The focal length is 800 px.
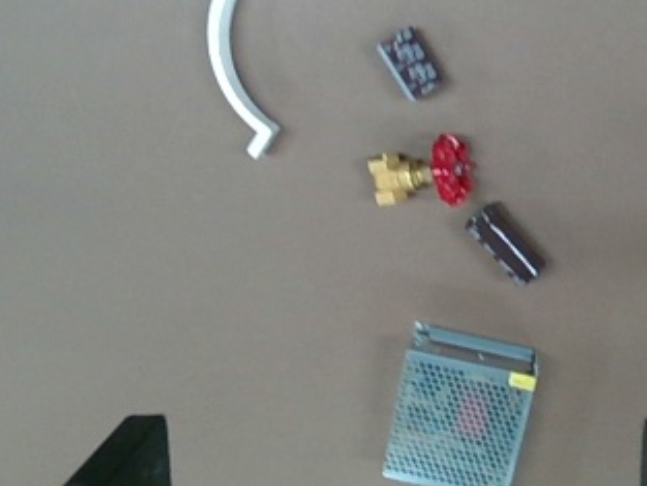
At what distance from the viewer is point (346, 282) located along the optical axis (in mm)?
645

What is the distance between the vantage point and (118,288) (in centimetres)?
69.3

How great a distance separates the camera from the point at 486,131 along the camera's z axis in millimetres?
584

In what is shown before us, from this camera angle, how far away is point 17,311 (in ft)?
2.362

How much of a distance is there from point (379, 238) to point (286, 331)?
0.111m

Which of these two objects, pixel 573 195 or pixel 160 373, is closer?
pixel 573 195

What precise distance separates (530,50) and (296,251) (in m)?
0.239

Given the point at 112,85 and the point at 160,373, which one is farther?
the point at 160,373

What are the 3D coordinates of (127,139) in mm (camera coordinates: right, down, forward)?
(-151, -82, 653)

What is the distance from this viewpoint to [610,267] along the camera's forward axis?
1.939 ft

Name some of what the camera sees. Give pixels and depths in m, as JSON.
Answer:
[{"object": "electrolytic capacitor", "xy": [503, 243], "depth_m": 0.582}]

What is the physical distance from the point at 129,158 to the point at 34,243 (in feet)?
0.368

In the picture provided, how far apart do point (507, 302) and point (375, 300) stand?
104 mm

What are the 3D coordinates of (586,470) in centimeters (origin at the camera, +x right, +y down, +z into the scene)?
(21.2, 18.5, 64.4)

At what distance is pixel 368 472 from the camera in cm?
69.0

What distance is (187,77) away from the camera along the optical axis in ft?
2.056

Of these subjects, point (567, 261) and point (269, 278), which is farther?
point (269, 278)

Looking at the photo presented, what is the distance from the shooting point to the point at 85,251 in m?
0.690
